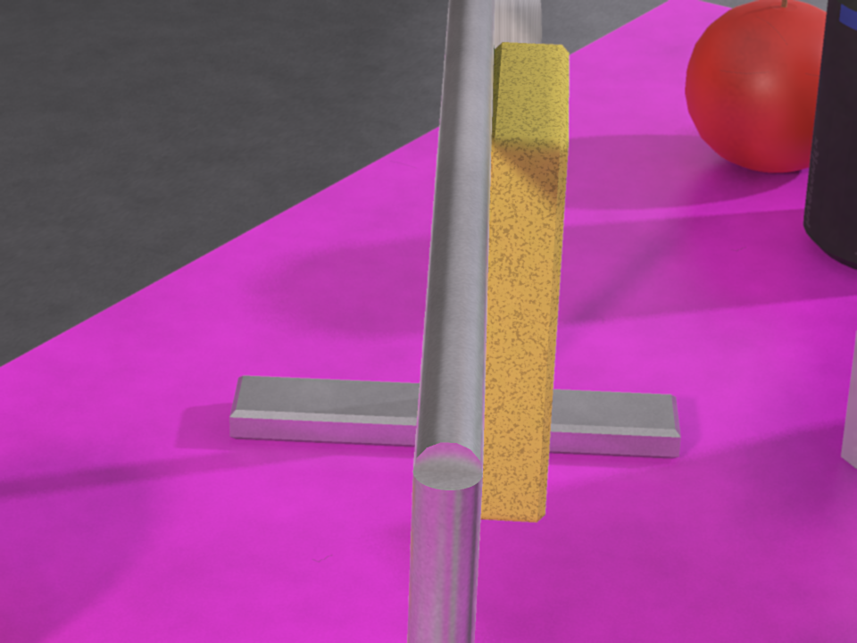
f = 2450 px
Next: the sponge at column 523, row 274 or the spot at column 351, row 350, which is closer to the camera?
the sponge at column 523, row 274
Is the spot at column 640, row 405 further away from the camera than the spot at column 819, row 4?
no
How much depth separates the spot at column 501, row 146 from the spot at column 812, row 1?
129.5 inches
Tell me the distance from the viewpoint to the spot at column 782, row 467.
34.3 inches
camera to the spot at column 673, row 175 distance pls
43.4 inches
